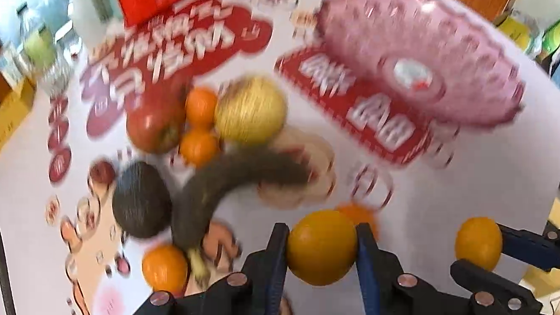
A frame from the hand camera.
If a divider is placed between the red apple located at (155, 125) and the yellow fruit located at (252, 112), on which side of it in the image does the red apple located at (155, 125) end up, left or right?
Answer:
left
Treating the image as a 2D array with row 0 at the bottom, is the red apple located at (155, 125) in a higher-numbered row than the dark banana located at (226, 188)?
Answer:
yes
Is pulling the avocado located at (141, 201) to the right in the photo a way to move it away from the dark banana located at (226, 188)?
Answer:
no
Suppose a haze effect is added that grows stronger toward the bottom of the picture; which of the avocado located at (141, 201) or the yellow fruit located at (252, 112) looks hazier?
Answer:
the avocado
Which side of the avocado located at (141, 201), left or right as the camera sees it, would you poke so that it slides farther from the yellow fruit located at (252, 112)?
Answer:
right
